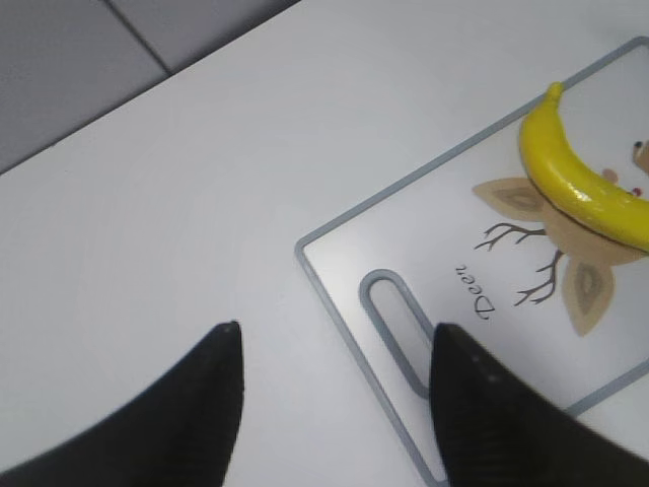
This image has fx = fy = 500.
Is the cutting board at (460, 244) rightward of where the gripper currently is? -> Yes.
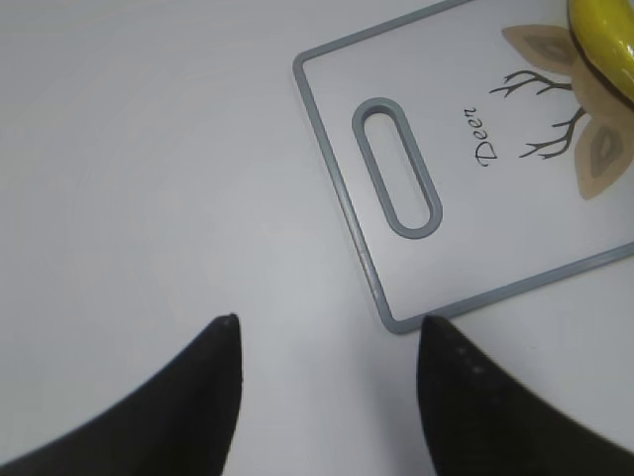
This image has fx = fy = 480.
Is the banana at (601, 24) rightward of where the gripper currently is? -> Yes.
